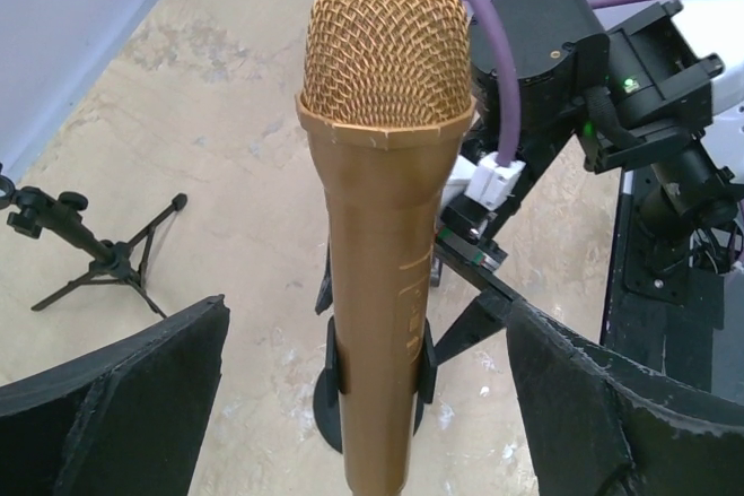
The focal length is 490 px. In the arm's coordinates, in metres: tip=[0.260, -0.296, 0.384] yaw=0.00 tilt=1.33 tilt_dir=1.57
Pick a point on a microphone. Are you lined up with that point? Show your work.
Microphone: at (384, 99)
Spot straight below the gripper: (368, 320)
Gap right in the picture ≈ 0.005 m
Gap up in the picture ≈ 0.034 m
Picture right, in the arm's axes = (cos(yaw), sin(yaw)) = (cos(0.00), sin(0.00)) = (1.000, 0.000)
Picture up, in the arm's axes = (-sin(yaw), cos(yaw)) = (0.000, 1.000)
Move = gap right * picture right + gap up * picture up = 0.005 * (1.000, 0.000) + 0.034 * (0.000, 1.000) = (0.005, 0.034) m
Goal = tip + move = (0.260, -0.296) + (0.005, 0.034) = (0.265, -0.262) m
Length of the move = sqrt(0.005^2 + 0.034^2) = 0.034 m
Lined up (within 0.02 m)? 0.034 >= 0.02, so no
